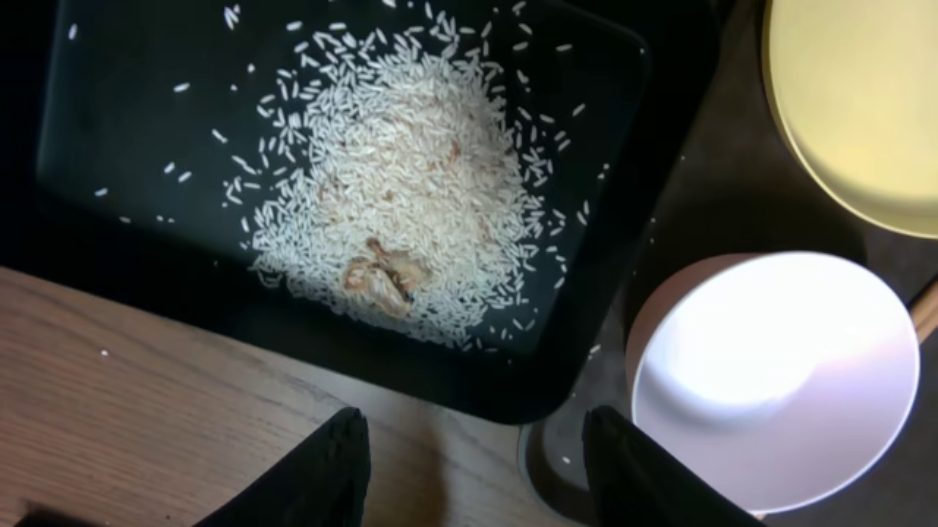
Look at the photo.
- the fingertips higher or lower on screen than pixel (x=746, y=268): lower
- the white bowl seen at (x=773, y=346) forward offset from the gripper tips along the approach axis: 12.9 centimeters
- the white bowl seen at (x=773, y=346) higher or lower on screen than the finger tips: higher
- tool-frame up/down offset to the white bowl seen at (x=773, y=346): 7.2 centimeters down
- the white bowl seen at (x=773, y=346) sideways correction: 15.4 centimeters right
